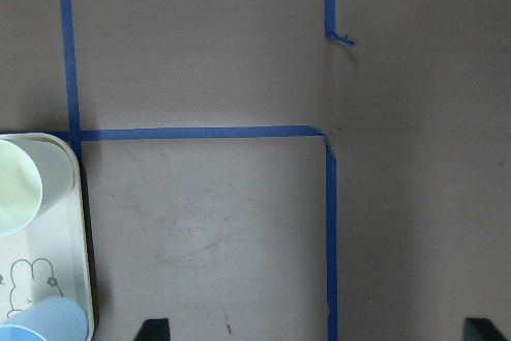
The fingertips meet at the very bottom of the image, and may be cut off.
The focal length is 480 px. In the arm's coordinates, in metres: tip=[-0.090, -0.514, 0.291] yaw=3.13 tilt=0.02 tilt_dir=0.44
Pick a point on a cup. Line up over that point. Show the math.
Cup: at (6, 181)
Going straight down, the gripper lands at: (302, 180)
Error right in the picture ≈ -0.282 m
Error up in the picture ≈ 0.002 m
Picture right, in the arm's axes = (cos(yaw), sin(yaw)) = (cos(3.13), sin(3.13)) = (-1.000, 0.012)
Picture up, in the arm's axes = (-sin(yaw), cos(yaw)) = (-0.012, -1.000)
Move = error right * picture right + error up * picture up = -0.282 * (-1.000, 0.012) + 0.002 * (-0.012, -1.000) = (0.282, -0.005) m
New position = tip + move = (-0.090, -0.514) + (0.282, -0.005) = (0.192, -0.519) m
Distance to move = sqrt(0.282^2 + (-0.005)^2) = 0.282 m
Lined up already (within 0.02 m)? 0.282 >= 0.02, so no
